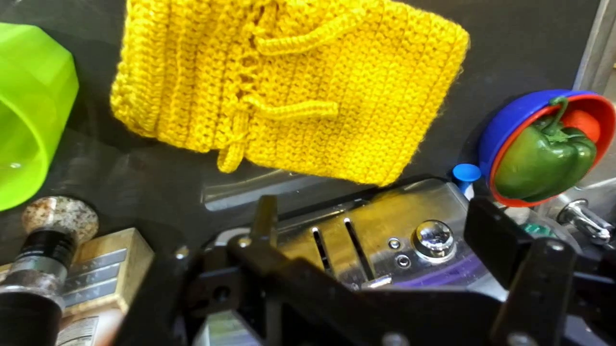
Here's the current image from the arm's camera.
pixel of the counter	x=521, y=43
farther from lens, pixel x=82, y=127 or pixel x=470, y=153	pixel x=470, y=153
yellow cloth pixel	x=347, y=91
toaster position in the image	x=379, y=235
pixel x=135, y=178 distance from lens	33 cm
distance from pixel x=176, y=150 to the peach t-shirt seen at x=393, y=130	not visible
